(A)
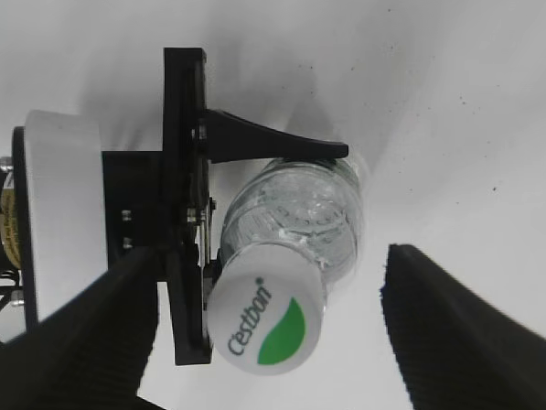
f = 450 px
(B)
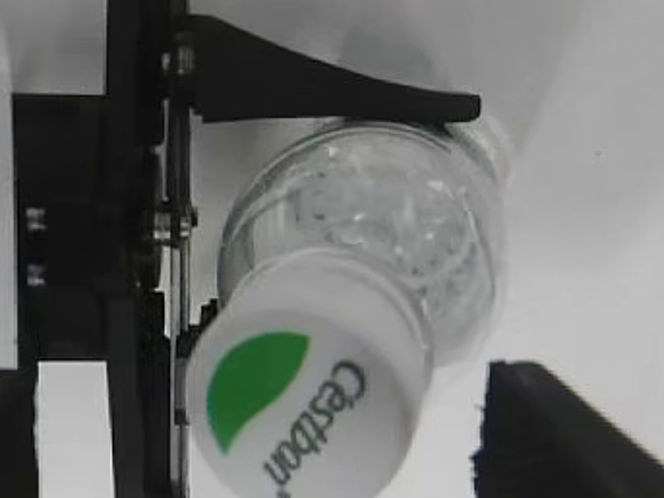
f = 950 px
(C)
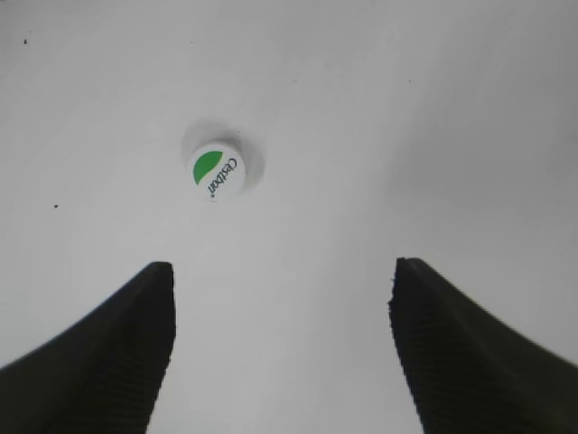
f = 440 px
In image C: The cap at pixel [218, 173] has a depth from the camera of 9.0 inches.
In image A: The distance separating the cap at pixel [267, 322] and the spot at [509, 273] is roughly 8.6 inches.
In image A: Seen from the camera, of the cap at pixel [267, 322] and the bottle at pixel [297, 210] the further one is the bottle.
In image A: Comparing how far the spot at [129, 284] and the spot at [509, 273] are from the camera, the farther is the spot at [509, 273].
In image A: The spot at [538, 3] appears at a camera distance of 9.6 inches.
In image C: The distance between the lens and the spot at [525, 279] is 10.7 inches.
